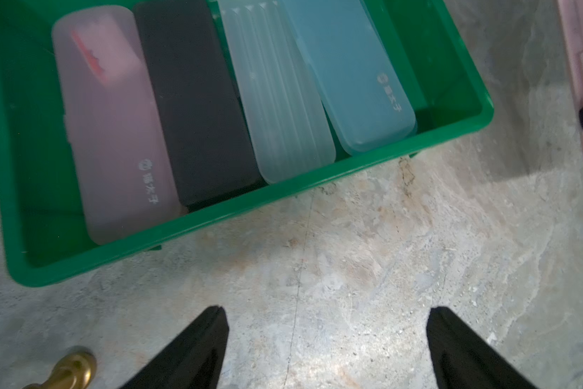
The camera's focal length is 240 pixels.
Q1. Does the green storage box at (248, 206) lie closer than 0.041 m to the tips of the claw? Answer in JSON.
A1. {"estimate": false}

